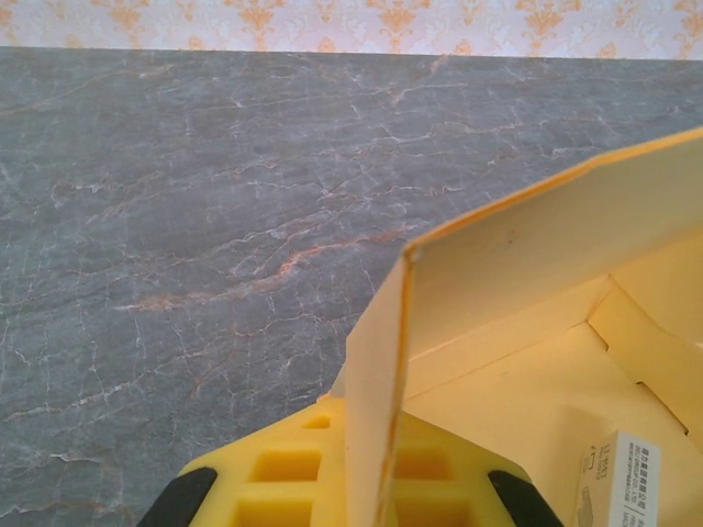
<question>Is pixel (165, 380) at less than 40 cm from the camera?</question>
<answer>yes</answer>
<question>Which is closer: pixel (168, 441), the small white tag at pixel (610, 484)?</question>
<answer>the small white tag at pixel (610, 484)</answer>
<question>For my depth test, please say which of pixel (490, 397) and pixel (417, 114) is the farther object.</question>
<answer>pixel (417, 114)</answer>
<question>What is the true 3D distance from pixel (490, 397) to the small white tag at pixel (610, 484) in centimetres?</question>
<answer>5.4 cm</answer>
